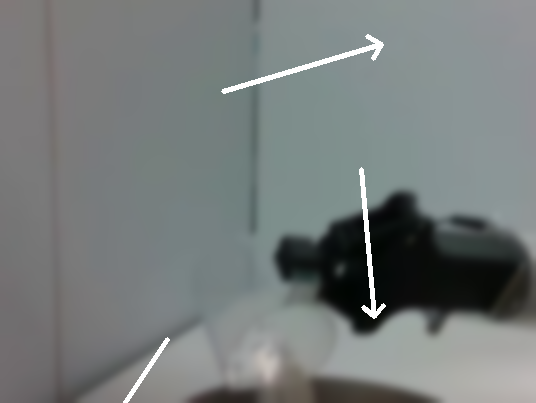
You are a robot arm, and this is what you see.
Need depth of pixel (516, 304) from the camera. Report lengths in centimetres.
The depth is 38.8 cm.
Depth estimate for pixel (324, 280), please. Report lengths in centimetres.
Somewhere near 41.0 cm.
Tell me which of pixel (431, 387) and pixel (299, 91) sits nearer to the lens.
Pixel (431, 387), I think.
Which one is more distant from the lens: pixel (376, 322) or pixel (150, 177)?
Pixel (150, 177), I'd say.
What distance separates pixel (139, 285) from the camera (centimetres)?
It's 68.1 cm away.
